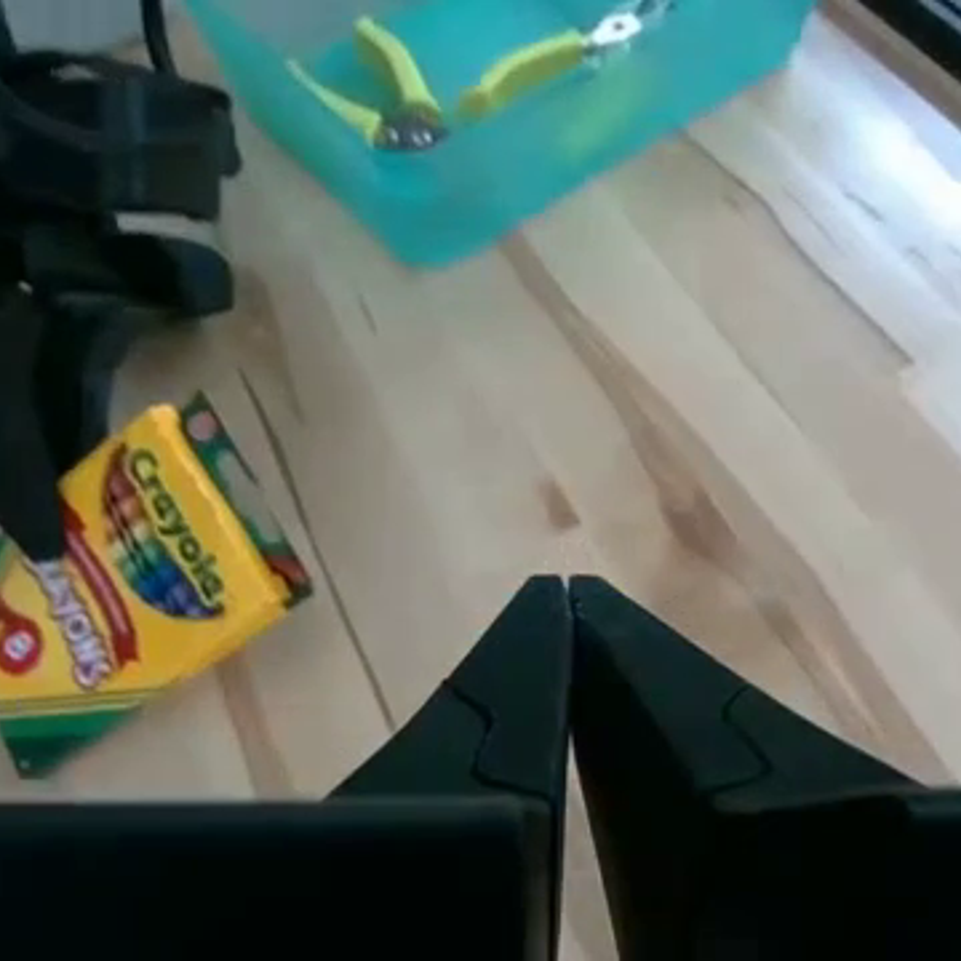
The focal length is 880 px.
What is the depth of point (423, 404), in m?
0.332
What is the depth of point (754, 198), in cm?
37.8
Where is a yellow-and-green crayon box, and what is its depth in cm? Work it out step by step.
Location: (94, 625)
Opposite edges: (64, 509), (175, 682)
Span in pixels = sqrt((175 - 64)^2 + (682 - 509)^2) = 206 px
Real span ≈ 6.2 cm
Distance from the camera = focal length * real span / span in pixels = 880 * 6.2 / 206 = 26.5 cm
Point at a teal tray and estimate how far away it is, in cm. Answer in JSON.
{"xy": [439, 198], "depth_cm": 34.1}
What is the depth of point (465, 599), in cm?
29.0
